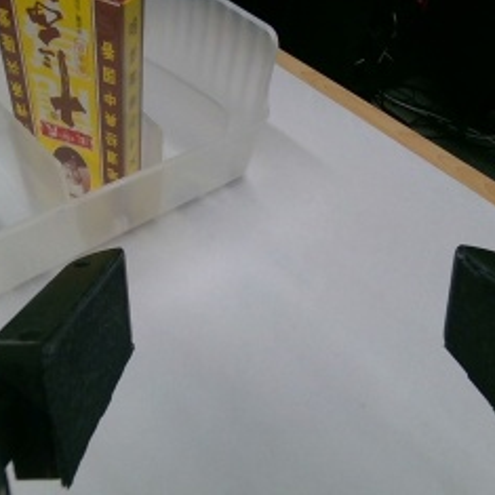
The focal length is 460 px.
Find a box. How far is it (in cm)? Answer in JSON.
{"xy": [68, 30], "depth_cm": 18.6}
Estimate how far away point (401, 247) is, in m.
0.299
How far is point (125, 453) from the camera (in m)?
0.188
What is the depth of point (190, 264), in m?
0.257
